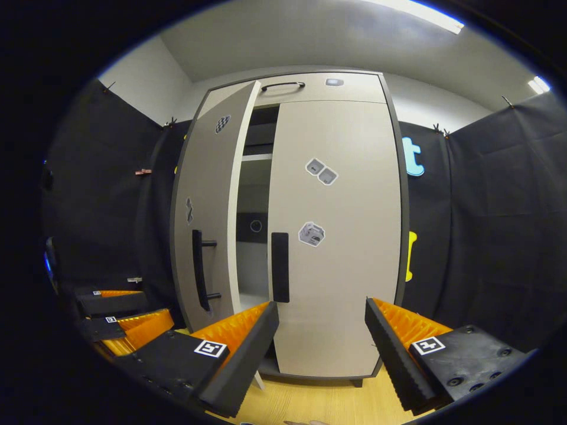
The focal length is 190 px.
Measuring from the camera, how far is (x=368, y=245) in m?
0.308

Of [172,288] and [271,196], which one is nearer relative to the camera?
[271,196]

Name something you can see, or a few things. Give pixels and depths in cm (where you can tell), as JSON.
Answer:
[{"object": "cabinet", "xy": [316, 88], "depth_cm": 38.7}, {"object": "pale wooden table", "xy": [316, 401]}]

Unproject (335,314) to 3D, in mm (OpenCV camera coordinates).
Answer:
(93, 225, 307)

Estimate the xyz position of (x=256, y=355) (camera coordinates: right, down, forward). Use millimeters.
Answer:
(-22, 95, 81)

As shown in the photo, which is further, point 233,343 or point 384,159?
point 384,159

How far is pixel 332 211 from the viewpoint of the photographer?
1.068 ft

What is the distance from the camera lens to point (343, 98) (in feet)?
1.172

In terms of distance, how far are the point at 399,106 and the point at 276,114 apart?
3.279ft

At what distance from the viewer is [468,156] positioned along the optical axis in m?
0.603

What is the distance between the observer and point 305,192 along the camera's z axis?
33.8 cm

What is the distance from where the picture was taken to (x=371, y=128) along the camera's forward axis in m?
0.323

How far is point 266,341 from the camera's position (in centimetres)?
10.2

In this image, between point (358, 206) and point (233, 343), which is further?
point (358, 206)

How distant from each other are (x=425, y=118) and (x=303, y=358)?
4.903ft

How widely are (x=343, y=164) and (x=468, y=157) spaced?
3.078ft

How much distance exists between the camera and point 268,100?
1.356 ft

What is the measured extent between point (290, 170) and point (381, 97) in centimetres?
31.3
